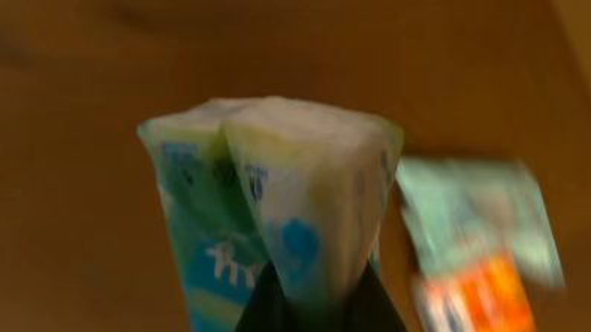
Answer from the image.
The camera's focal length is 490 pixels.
please estimate depth for point (x=307, y=17)
A) 35.1 cm
B) 70.8 cm
Answer: A
Depth estimate for point (x=557, y=145), please.
A) 10.9 cm
B) 40.6 cm
C) 21.0 cm
Answer: B
Tell me whether point (x=202, y=275) is closer to the camera than point (x=491, y=168).
A) No
B) Yes
Answer: B
Would point (x=353, y=247) be more than 5 cm from the camera in this shot?
A) Yes
B) No
Answer: A
I'd like the distance from the camera to point (x=299, y=133).
A) 13.4 cm
B) 30.2 cm
C) 8.9 cm
D) 20.1 cm
Answer: C
What's the distance between point (x=507, y=94) and point (x=491, y=168)?
A) 11.3 cm
B) 7.1 cm
C) 29.0 cm
D) 18.1 cm
Answer: B
